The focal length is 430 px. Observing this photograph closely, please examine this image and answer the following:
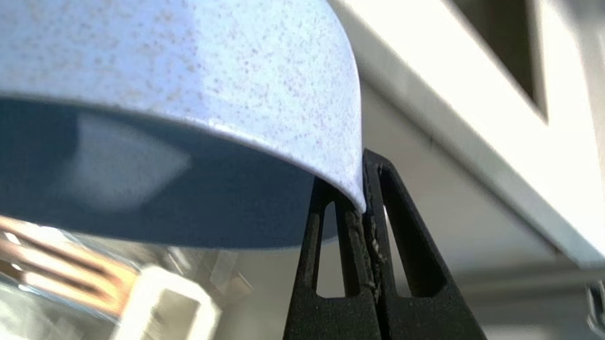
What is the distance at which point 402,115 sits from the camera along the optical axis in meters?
0.374

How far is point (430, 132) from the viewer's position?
15.00 inches

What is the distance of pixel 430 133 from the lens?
0.383 meters

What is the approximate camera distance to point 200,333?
47.6 cm
